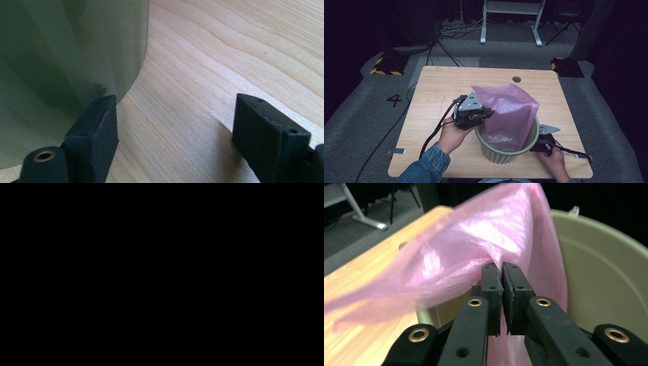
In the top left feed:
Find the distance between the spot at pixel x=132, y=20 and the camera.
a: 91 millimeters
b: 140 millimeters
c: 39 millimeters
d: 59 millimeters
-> a
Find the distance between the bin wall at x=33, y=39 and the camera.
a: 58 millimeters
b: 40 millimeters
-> a
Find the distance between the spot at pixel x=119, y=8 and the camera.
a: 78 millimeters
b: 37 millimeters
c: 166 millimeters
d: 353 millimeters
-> a
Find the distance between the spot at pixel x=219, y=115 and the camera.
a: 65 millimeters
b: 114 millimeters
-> b
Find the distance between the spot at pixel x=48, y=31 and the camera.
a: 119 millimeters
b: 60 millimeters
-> b
